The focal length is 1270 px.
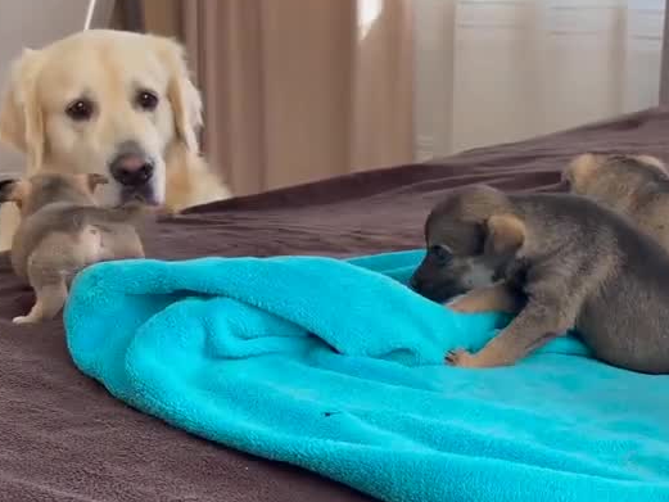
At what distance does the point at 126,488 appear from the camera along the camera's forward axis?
1023mm

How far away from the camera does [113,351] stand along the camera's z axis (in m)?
1.27

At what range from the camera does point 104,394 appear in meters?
1.24

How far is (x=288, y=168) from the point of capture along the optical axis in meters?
4.36

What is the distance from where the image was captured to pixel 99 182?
7.39 feet

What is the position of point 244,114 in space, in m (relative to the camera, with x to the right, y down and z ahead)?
(-0.31, -0.47, 4.44)

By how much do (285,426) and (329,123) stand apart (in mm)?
3273

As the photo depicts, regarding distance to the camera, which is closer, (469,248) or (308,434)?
(308,434)

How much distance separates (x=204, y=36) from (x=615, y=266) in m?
3.23

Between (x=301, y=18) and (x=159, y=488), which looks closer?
(x=159, y=488)

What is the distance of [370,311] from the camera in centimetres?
131

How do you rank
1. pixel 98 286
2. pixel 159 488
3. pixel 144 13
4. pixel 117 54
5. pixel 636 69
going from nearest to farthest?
pixel 159 488 → pixel 98 286 → pixel 117 54 → pixel 636 69 → pixel 144 13

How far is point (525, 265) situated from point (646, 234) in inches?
5.6

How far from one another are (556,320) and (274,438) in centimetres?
43

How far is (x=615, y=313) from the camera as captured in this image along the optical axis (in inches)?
52.9

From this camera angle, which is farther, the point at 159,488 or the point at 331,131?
the point at 331,131

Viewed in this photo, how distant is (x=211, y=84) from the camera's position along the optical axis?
4435 mm

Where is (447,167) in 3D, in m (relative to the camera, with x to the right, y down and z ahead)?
(0.22, -0.16, 2.46)

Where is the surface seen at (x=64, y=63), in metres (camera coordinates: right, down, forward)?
(-0.48, -0.33, 2.29)

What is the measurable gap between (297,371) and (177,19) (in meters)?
3.53

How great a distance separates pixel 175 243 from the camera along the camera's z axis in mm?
1879

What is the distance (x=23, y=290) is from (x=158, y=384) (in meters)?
0.54

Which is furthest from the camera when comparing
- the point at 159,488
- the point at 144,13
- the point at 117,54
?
the point at 144,13
